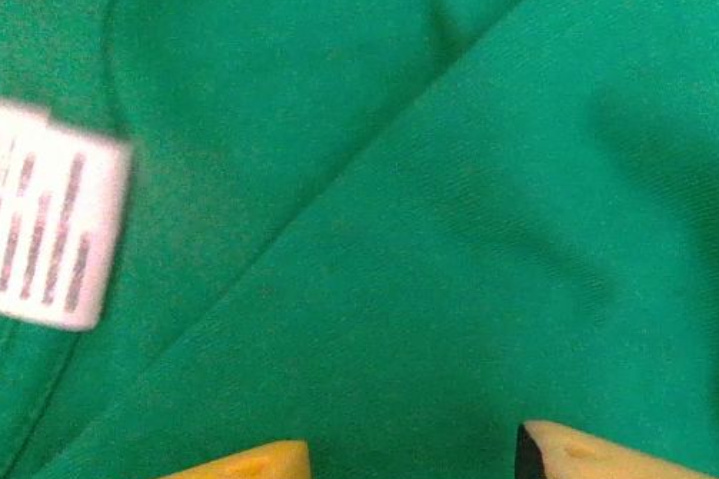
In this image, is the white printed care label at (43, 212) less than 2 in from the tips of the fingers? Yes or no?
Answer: no
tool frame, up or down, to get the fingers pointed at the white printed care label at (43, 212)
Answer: up
